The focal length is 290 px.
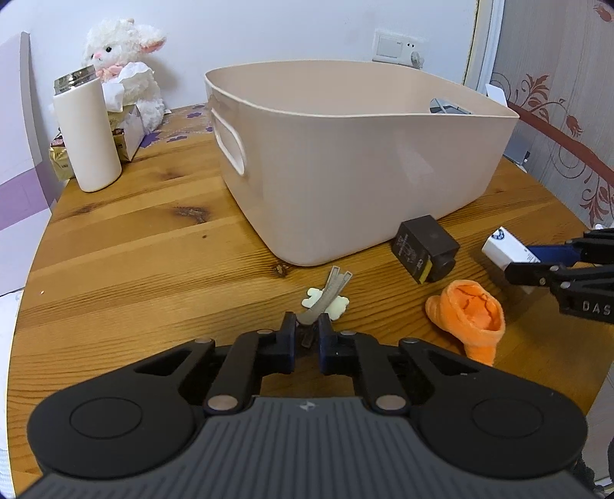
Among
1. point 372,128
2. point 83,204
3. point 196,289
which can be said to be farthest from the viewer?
point 83,204

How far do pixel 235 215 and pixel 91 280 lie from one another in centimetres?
14.5

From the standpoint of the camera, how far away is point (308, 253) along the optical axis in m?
0.192

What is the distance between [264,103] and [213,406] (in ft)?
1.002

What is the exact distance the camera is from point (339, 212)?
17.1cm

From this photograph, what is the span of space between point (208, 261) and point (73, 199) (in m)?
0.243

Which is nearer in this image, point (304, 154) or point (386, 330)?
point (304, 154)

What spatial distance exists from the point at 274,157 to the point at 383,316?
0.405ft

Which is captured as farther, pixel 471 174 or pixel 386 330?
pixel 471 174

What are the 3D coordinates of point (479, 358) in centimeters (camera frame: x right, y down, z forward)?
(10.8, 6.8, 14.8)

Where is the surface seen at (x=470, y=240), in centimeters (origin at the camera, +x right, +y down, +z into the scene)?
(15.9, -1.0, 25.0)

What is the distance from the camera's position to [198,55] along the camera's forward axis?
45.2 cm

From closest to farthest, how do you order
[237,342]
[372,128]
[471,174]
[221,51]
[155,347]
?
1. [237,342]
2. [372,128]
3. [155,347]
4. [471,174]
5. [221,51]

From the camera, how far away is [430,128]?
0.148 meters

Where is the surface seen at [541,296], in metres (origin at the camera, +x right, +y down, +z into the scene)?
(0.220, 0.043, 0.201)

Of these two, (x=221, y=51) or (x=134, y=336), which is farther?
(x=221, y=51)

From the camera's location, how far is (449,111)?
31.4 cm

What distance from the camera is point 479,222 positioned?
272 millimetres

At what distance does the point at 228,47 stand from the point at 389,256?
53.8 centimetres

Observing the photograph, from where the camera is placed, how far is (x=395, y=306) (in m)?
0.193

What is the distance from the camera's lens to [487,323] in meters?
0.159

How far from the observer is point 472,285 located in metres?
0.172

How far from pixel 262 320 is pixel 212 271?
5.8 centimetres
